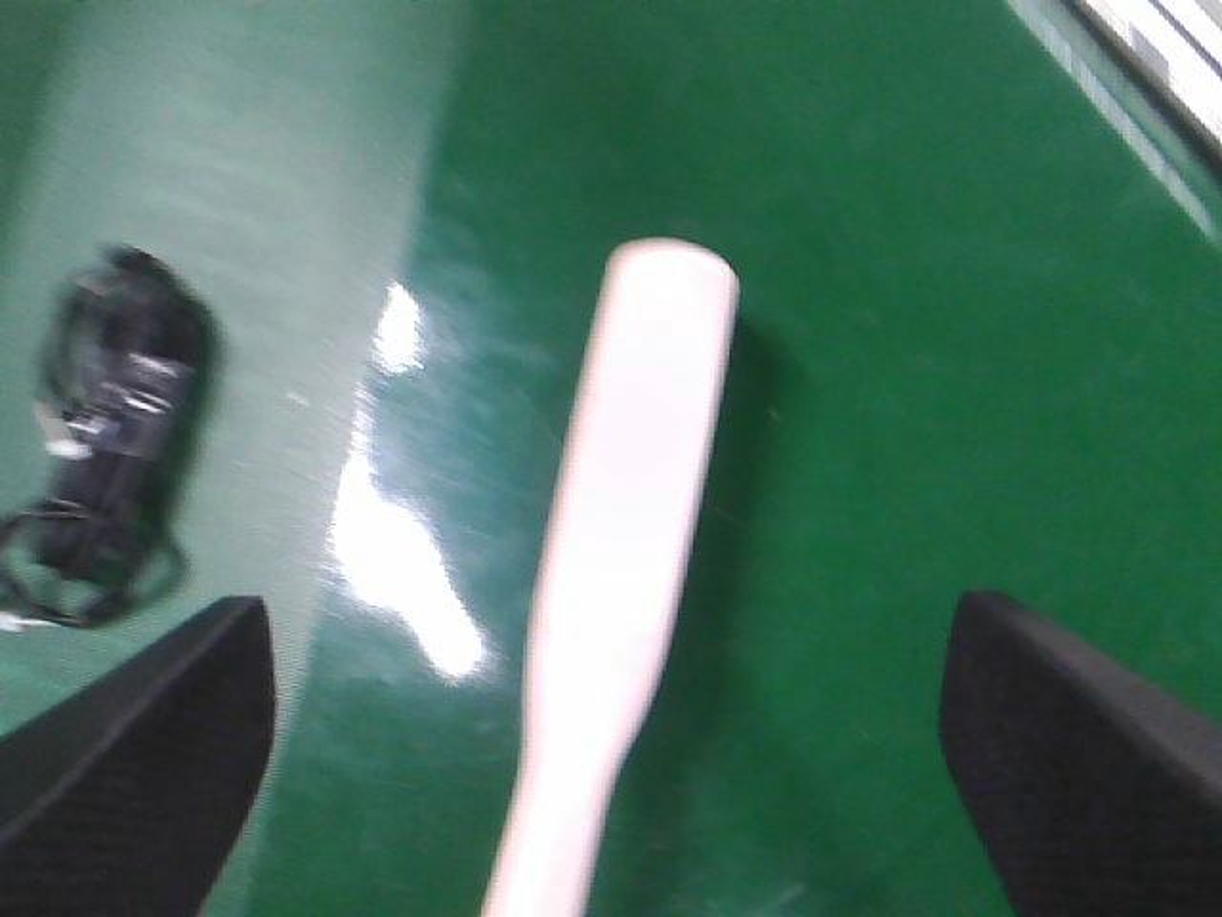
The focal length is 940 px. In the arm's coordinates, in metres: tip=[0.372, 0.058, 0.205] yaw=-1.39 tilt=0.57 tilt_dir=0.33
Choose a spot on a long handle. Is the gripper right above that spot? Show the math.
Long handle: at (634, 463)
Going straight down, the gripper lands at: (641, 635)
Error right in the picture ≈ -0.003 m
Error up in the picture ≈ 0.047 m
Picture right, in the arm's axes = (cos(yaw), sin(yaw)) = (cos(-1.39), sin(-1.39)) = (0.180, -0.984)
Picture up, in the arm's axes = (-sin(yaw), cos(yaw)) = (0.984, 0.180)
Move = error right × picture right + error up × picture up = -0.003 × (0.180, -0.984) + 0.047 × (0.984, 0.180) = (0.046, 0.011) m
Target = tip + move = (0.372, 0.058) + (0.046, 0.011) = (0.418, 0.069) m
Distance to move = √(0.046² + 0.011²) = 0.047 m
Lined up (within 0.02 m)? 0.047 ≥ 0.02, so no
